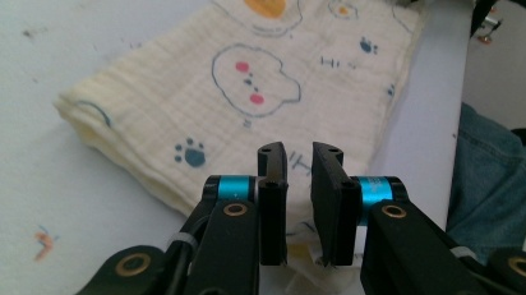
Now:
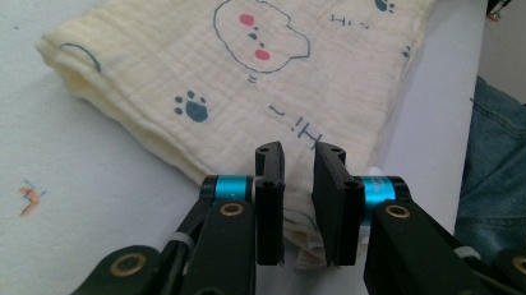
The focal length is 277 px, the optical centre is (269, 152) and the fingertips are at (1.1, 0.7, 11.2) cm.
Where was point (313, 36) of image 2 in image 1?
[303, 80]
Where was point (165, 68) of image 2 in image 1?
[167, 118]
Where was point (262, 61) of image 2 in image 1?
[256, 105]
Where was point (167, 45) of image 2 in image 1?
[169, 96]
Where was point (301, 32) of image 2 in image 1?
[293, 77]
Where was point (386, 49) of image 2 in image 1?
[371, 88]
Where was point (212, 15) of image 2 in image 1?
[210, 65]
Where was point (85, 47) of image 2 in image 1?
[96, 104]
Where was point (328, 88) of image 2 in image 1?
[319, 126]
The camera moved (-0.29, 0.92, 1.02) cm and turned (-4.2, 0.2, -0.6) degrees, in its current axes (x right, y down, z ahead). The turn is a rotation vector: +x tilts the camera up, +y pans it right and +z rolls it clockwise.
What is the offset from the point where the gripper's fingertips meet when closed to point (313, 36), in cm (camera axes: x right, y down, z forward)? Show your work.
Same point in image 1: (303, 80)
Lens distortion: small
Without the rotation = (303, 80) rotated by (4.2, -0.2, 0.6) degrees = (304, 58)
Parallax in y = 58 - 36 = 22 px
Pixels from centre = 58 - 152 = -94 px
Depth = (focal length × move down - pixels from centre × move ahead) / parallax = (277 × 0.92 - (-94) × 1.02) / 22 = (254.84 - (-95.88)) / 22 = 350.72 / 22 = 15.9 cm
Right of the camera = (x - centre x) × depth / focal length = (313 - 269) × 15.9 / 277 = 2.5 cm
Down from the camera = (y - centre y) × depth / focal length = (36 - 152) × 15.9 / 277 = -6.7 cm
Offset = (right, down, depth) - fingertips = (2.5, -6.7, 15.9) - (1.1, 0.7, 11.2) = (1.4, -7.4, 4.7) cm
Between the fingers? no
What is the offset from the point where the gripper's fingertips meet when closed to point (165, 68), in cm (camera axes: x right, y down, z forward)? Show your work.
Same point in image 1: (167, 118)
Lens distortion: small
Without the rotation = (167, 118) rotated by (4.2, -0.2, 0.6) degrees = (165, 96)
Parallax in y = 96 - 68 = 28 px
Pixels from centre = 96 - 152 = -56 px
Depth = (focal length × move down - pixels from centre × move ahead) / parallax = (277 × 0.92 - (-56) × 1.02) / 28 = (254.84 - (-57.12)) / 28 = 311.96 / 28 = 11.1 cm
Right of the camera = (x - centre x) × depth / focal length = (165 - 269) × 11.1 / 277 = -4.2 cm
Down from the camera = (y - centre y) × depth / focal length = (68 - 152) × 11.1 / 277 = -3.4 cm
Offset = (right, down, depth) - fingertips = (-4.2, -3.4, 11.1) - (1.1, 0.7, 11.2) = (-5.3, -4.1, -0.1) cm
Between the fingers? no
